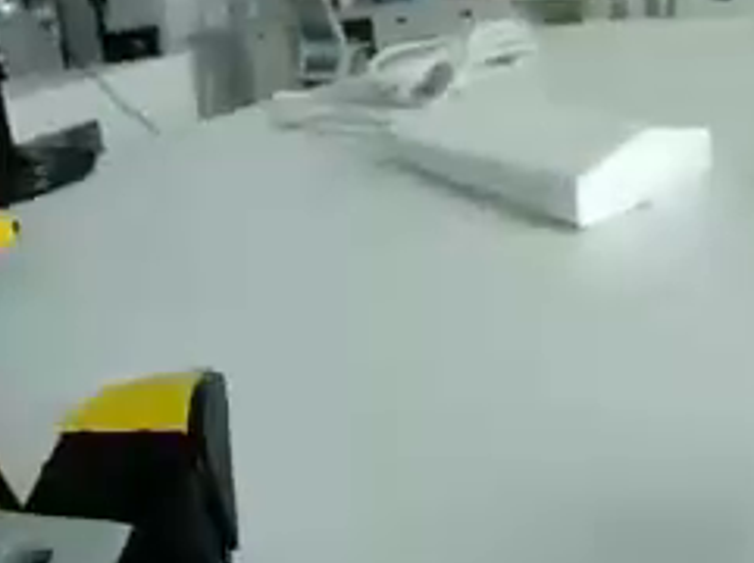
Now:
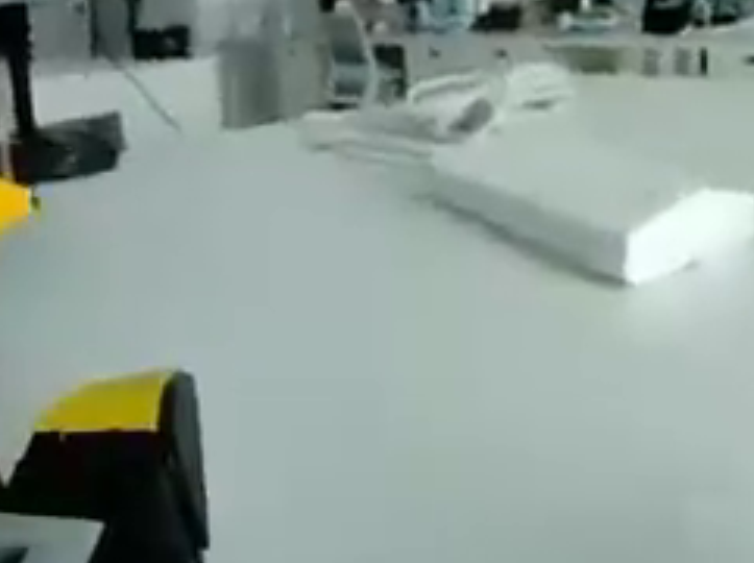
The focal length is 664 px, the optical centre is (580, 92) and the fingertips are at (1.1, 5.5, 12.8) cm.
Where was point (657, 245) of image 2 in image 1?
[607, 186]
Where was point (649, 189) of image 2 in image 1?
[602, 133]
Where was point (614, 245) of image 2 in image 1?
[565, 190]
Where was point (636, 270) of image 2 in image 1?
[587, 212]
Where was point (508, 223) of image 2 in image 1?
[471, 182]
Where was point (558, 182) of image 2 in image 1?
[516, 137]
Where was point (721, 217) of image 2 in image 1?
[671, 154]
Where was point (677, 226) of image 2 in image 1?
[626, 166]
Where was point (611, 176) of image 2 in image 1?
[567, 125]
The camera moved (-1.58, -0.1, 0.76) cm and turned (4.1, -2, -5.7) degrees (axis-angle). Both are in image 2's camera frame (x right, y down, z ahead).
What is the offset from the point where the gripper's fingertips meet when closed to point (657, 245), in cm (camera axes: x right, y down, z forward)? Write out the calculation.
Match in image 1: (607, 186)
Lens distortion: small
With the camera's turn undone = (607, 186) rotated by (-4.1, 2, 5.7) degrees = (619, 239)
Parallax in x = 619 - 657 = -38 px
Pixels from centre = 619 - 580 = 39 px
Depth = (focal length × move right - pixels from centre × move ahead) / parallax = (664 × (-1.58) - 39 × 0.76) / (-38) = (-1049.12 - 29.64) / (-38) = -1078.76 / (-38) = 28.4 cm
Right of the camera ≈ 3.4 cm
Down from the camera ≈ 6.7 cm
Offset = (right, down, depth) - fingertips = (3.4, 6.7, 28.4) - (1.1, 5.5, 12.8) = (2.3, 1.2, 15.6) cm
If I closed now, would that point be between the fingertips? no
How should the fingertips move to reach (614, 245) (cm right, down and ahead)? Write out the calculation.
Match in image 1: (565, 190)
Lens distortion: small
With the camera's turn undone = (565, 190) rotated by (-4.1, 2, 5.7) degrees = (576, 238)
Parallax in x = 576 - 614 = -38 px
Pixels from centre = 576 - 580 = -4 px
Depth = (focal length × move right - pixels from centre × move ahead) / parallax = (664 × (-1.58) - (-4) × 0.76) / (-38) = (-1049.12 - (-3.04)) / (-38) = -1046.08 / (-38) = 27.5 cm
Right of the camera ≈ 1.5 cm
Down from the camera ≈ 6.5 cm
Offset = (right, down, depth) - fingertips = (1.5, 6.5, 27.5) - (1.1, 5.5, 12.8) = (0.4, 1.0, 14.7) cm
If I closed now, would that point be between the fingertips? no
